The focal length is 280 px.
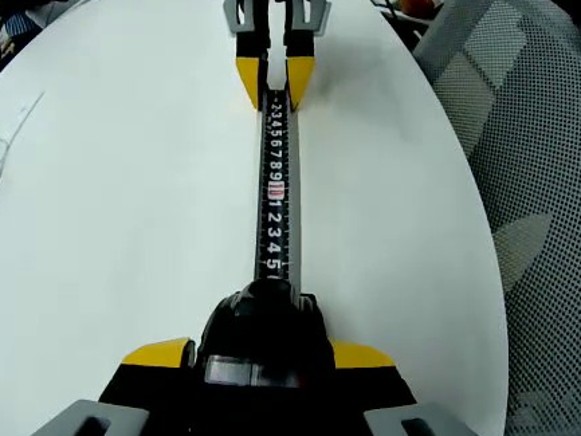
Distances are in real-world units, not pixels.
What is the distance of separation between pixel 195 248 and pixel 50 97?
1.387ft

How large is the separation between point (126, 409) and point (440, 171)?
0.796 ft

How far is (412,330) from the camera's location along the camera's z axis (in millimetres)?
156

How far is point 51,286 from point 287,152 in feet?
0.750

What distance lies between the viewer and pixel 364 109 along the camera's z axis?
23.9cm

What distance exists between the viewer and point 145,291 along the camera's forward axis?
0.171 m

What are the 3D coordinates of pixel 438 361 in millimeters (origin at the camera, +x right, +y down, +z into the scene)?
(95, 90, 145)

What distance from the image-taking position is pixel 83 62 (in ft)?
1.168

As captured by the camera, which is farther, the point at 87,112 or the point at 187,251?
the point at 87,112

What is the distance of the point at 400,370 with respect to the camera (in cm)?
14.5

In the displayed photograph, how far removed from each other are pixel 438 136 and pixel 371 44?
16.0 centimetres

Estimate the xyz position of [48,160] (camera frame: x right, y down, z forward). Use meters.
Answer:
(-0.282, -0.067, 0.239)

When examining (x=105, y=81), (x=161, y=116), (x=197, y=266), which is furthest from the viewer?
(x=105, y=81)

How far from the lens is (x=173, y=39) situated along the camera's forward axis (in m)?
0.338

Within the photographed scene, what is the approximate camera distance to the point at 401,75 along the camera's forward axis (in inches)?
10.39

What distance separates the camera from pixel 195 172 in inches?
8.42

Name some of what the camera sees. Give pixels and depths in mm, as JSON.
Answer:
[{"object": "tape measure", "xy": [262, 383], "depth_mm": 78}]

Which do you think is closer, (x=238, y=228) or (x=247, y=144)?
(x=238, y=228)
